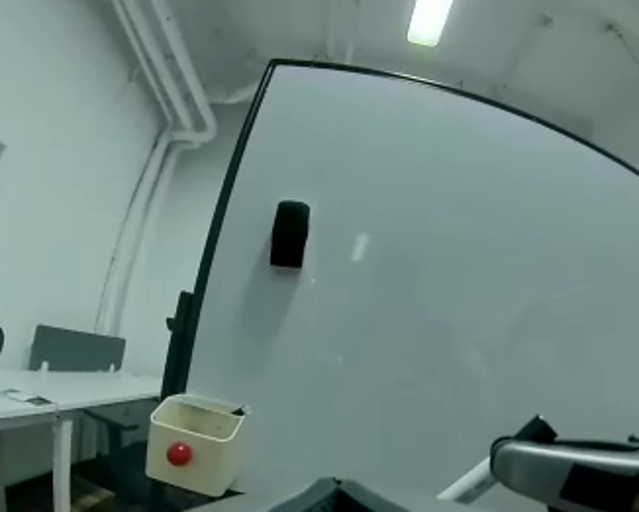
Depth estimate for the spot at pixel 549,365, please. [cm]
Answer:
42.4 cm.
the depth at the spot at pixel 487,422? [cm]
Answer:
39.3 cm.
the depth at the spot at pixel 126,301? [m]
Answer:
2.047 m.
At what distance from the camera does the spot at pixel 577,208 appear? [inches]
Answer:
21.3 in.
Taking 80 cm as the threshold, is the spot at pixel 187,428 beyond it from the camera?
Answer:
No.
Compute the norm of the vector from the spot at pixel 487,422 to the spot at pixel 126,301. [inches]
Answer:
95.2 in.
